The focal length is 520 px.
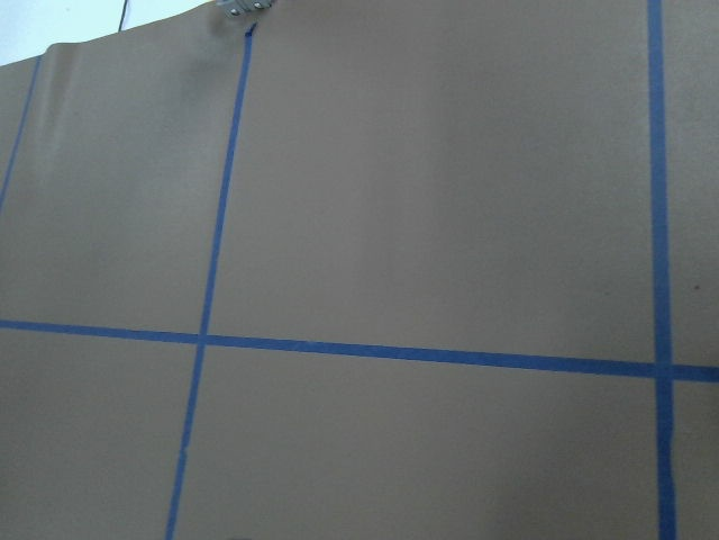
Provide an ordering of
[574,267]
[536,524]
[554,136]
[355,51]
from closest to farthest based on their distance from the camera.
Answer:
[536,524], [574,267], [554,136], [355,51]

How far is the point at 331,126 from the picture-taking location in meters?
0.506

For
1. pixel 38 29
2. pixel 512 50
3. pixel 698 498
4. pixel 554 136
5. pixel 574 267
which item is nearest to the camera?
pixel 698 498

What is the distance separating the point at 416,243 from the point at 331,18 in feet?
0.891

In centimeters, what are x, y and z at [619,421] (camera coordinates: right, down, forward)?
(17.2, 10.1, 34.4)

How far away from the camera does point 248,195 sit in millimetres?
529

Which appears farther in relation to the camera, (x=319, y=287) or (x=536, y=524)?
(x=319, y=287)

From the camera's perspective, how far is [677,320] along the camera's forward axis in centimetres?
34.4

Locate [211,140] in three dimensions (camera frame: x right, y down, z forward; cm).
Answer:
(-16.4, -14.1, 57.2)

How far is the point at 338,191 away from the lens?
48.4 cm

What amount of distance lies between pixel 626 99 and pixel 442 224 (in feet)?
0.548

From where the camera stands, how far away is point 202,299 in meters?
0.521

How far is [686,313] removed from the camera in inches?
13.50

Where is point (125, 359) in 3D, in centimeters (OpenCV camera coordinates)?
(-24.7, 9.6, 54.6)

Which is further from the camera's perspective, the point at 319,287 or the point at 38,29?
the point at 38,29

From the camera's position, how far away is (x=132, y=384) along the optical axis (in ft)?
1.749

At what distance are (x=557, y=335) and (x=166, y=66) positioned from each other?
1.799 ft

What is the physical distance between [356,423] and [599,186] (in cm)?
26.2

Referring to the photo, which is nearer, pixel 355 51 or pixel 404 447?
pixel 404 447

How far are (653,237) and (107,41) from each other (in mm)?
708

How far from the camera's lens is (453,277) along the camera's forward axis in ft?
1.369

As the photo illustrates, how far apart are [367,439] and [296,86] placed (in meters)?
0.356

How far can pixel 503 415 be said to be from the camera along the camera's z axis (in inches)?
14.78
